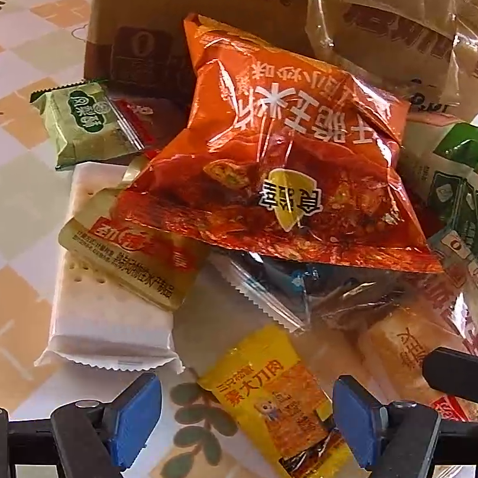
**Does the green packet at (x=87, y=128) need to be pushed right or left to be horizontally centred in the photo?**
right

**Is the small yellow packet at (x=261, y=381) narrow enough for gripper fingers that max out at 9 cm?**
yes

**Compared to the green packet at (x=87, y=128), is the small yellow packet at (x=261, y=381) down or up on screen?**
down

